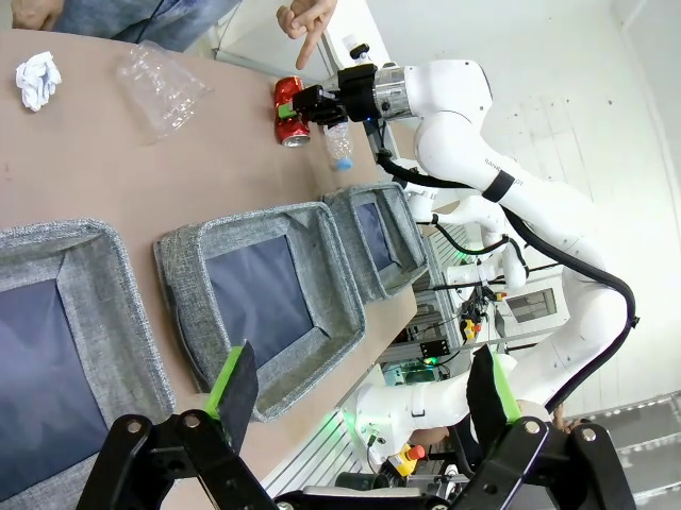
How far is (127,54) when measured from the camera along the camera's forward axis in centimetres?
39.0

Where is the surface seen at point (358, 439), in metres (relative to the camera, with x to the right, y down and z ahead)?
(0.029, 0.440, 0.881)

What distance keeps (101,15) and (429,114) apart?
54.1 centimetres

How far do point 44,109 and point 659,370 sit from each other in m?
4.655

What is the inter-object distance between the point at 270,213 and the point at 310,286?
0.182 m

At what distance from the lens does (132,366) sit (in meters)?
0.296

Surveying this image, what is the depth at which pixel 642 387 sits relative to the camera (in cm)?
305.8

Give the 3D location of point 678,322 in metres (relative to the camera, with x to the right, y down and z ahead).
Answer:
(3.345, 0.626, 2.814)

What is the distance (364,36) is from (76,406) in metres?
1.458

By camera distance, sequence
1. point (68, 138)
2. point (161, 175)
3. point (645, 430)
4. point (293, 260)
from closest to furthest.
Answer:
1. point (68, 138)
2. point (161, 175)
3. point (293, 260)
4. point (645, 430)

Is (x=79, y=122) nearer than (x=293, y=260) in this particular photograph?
Yes

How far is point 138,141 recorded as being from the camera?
0.396m

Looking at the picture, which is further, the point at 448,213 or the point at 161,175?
the point at 448,213

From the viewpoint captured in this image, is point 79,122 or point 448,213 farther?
point 448,213

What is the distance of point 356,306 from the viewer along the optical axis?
1.988ft

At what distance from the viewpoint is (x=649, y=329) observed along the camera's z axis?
2957 mm

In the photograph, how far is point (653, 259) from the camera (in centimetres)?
281.5

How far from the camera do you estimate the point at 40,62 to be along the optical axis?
0.817 feet

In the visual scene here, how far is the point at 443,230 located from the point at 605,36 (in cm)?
288.8

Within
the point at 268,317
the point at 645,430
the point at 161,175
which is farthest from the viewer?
the point at 645,430

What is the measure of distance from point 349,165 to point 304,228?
245 millimetres

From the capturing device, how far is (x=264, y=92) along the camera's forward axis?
0.638 m

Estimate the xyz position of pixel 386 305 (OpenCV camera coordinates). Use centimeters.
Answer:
(9.2, 10.3, 87.3)
